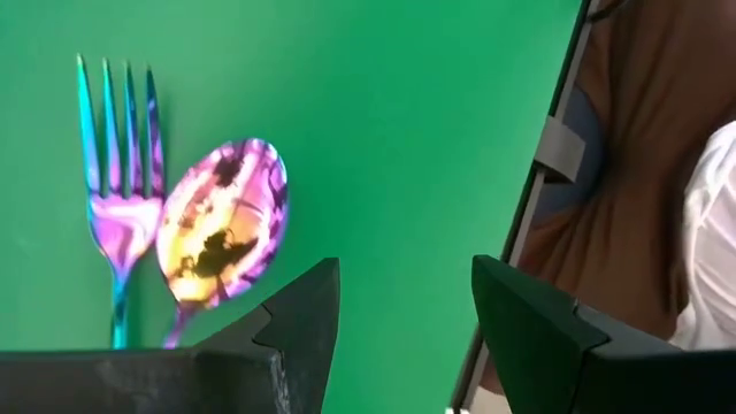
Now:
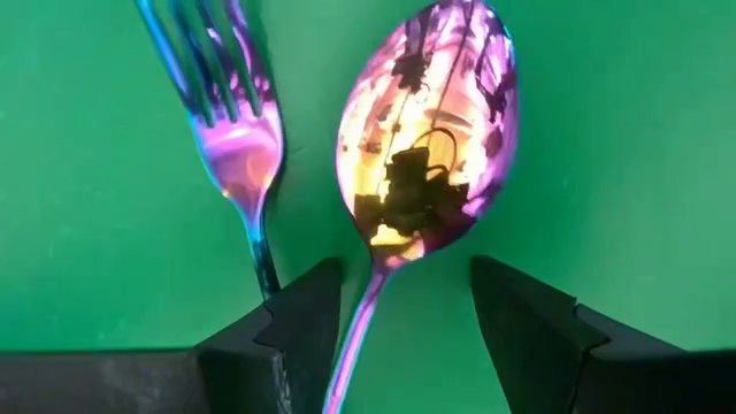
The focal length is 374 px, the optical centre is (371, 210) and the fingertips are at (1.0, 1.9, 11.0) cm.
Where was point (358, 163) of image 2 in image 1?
[175, 235]
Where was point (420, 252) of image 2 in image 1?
[215, 302]
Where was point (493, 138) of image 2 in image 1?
[274, 224]
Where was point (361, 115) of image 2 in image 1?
[184, 199]
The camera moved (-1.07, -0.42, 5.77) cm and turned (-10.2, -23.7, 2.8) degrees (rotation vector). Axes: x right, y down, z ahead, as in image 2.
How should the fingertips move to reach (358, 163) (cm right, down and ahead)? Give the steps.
In image 1: (175, 235)
Lens distortion: small, but the shift is too small to rely on once the turn is undone
Depth ≈ 9.4 cm
Right of the camera = (x − centre x) × depth / focal length = (358 − 371) × 9.4 / 374 = -0.3 cm
Down from the camera = (y − centre y) × depth / focal length = (163 − 210) × 9.4 / 374 = -1.2 cm
Offset = (right, down, depth) − fingertips = (-0.3, -1.2, 9.4) − (1.0, 1.9, 11.0) = (-1.3, -3.1, -1.6) cm
Would the fingertips close on that exact spot? no
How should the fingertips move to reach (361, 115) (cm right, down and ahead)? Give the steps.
In image 1: (184, 199)
Lens distortion: small
Without the rotation = (184, 199) rotated by (10.2, 23.7, -2.8) degrees = (349, 140)
Shift in y = 140 − 115 = 25 px
Pixels from centre = 140 − 210 = -70 px
Depth = (focal length × move down − pixels from centre × move ahead) / shift = (374 × (-0.42) − (-70) × 5.77) / 25 = (-157.08 − (-403.9)) / 25 = 246.82 / 25 = 9.9 cm
Right of the camera = (x − centre x) × depth / focal length = (361 − 371) × 9.9 / 374 = -0.3 cm
Down from the camera = (y − centre y) × depth / focal length = (115 − 210) × 9.9 / 374 = -2.5 cm
Offset = (right, down, depth) − fingertips = (-0.3, -2.5, 9.9) − (1.0, 1.9, 11.0) = (-1.3, -4.4, -1.1) cm
Would the fingertips close on that exact spot? no
